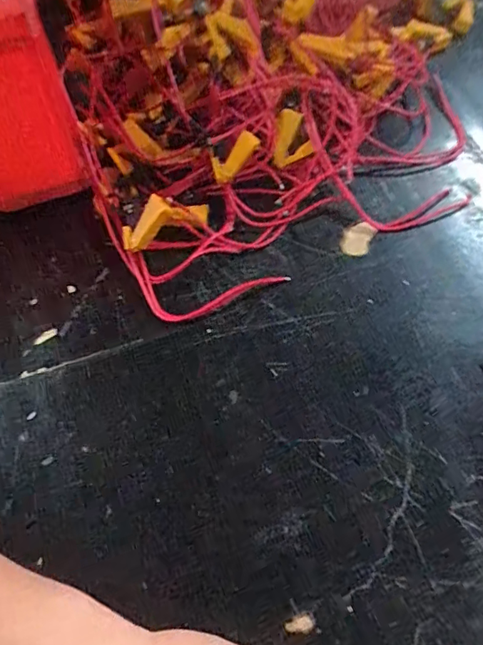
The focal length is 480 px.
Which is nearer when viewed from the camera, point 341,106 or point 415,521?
point 415,521

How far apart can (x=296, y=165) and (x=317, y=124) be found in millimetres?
35

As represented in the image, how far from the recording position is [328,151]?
0.37 m

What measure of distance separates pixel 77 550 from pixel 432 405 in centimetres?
22.5

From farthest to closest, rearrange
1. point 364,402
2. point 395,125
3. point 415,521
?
point 395,125
point 364,402
point 415,521

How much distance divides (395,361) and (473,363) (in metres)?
0.05

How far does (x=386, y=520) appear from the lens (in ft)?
0.88

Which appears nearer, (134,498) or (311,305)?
(134,498)

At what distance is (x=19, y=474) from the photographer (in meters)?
0.28

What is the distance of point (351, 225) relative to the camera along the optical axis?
0.36 metres

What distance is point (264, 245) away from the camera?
1.169ft

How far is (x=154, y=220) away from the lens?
0.34 metres

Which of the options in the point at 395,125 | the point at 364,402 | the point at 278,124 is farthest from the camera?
the point at 395,125

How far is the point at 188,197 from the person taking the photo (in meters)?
0.37

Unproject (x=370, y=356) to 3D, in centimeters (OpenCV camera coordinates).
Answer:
(8.5, 2.3, 31.7)

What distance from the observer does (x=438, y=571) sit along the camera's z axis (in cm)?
25.6

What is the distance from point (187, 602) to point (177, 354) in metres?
0.14

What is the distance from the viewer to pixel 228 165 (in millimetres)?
352

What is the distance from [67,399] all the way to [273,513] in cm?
14.6

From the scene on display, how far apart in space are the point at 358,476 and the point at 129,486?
0.443ft

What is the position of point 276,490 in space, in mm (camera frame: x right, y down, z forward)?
(20, 98, 279)

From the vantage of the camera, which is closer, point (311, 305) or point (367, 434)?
point (367, 434)

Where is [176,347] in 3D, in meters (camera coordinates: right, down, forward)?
(-0.044, 0.017, 0.321)
